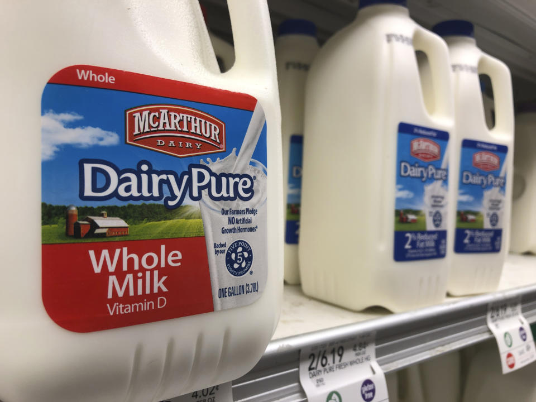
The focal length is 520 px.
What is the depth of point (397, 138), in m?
0.410
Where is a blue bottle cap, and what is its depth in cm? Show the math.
Position in the image: (454, 28)
Edges: (432, 28), (474, 28)
Apparent size = 474 − 432 = 42 px
True size ≈ 4.1 cm
Distance from the camera = focal length × true size ÷ apparent size = 520 × 4.1 ÷ 42 = 50.8 cm
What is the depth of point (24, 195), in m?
0.255
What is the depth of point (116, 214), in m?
0.269
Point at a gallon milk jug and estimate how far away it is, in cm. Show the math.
Position in the image: (478, 165)
Edges: (469, 22), (483, 290)
Apparent size = √((483 − 469)² + (290 − 22)²) = 268 px
True size ≈ 25.0 cm
Distance from the camera = focal length × true size ÷ apparent size = 520 × 25.0 ÷ 268 = 48.5 cm
